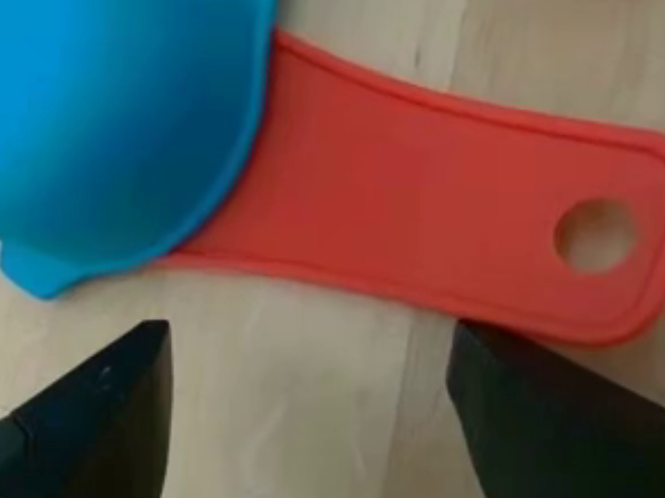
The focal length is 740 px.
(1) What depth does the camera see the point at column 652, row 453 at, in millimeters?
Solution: The camera sees the point at column 652, row 453 at a depth of 70 millimeters.
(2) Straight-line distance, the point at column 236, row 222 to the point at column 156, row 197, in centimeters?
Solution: From the point at column 236, row 222 to the point at column 156, row 197 it is 1.6 centimeters.
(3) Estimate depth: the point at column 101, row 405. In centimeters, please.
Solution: The point at column 101, row 405 lies at roughly 7.5 centimeters from the camera.
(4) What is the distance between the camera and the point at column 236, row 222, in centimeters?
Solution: From the viewpoint of this photo, the point at column 236, row 222 is 13.6 centimeters away.
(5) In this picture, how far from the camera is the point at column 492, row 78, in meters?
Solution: The camera sees the point at column 492, row 78 at a depth of 0.126 meters.
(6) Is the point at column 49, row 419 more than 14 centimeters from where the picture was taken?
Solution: no
